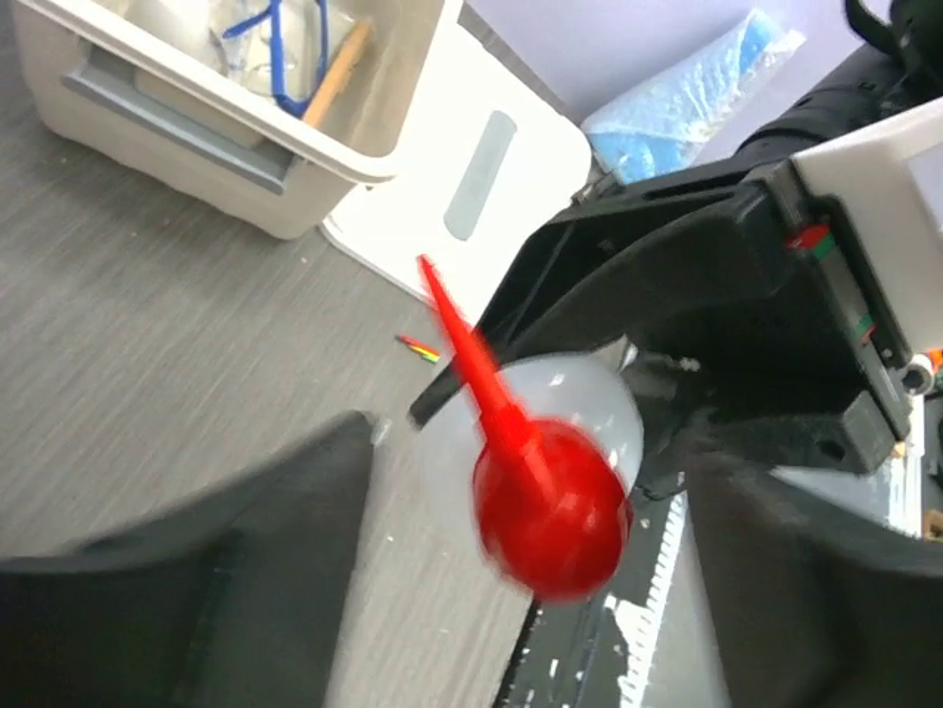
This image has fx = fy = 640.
Prompt: The white bin near x=130, y=96 right or left of gripper?
A: left
B: right
Response: A

Prompt: On the image's horizontal axis, does the red cap near x=547, y=487 fall left or right of the white bin near x=130, y=96?
A: left
B: right
Response: B

Prompt: The white bin near x=130, y=96 is where the red cap near x=547, y=487 needs to go. Does it have to move closer to the camera or farther from the camera?
A: farther
B: closer
Response: A

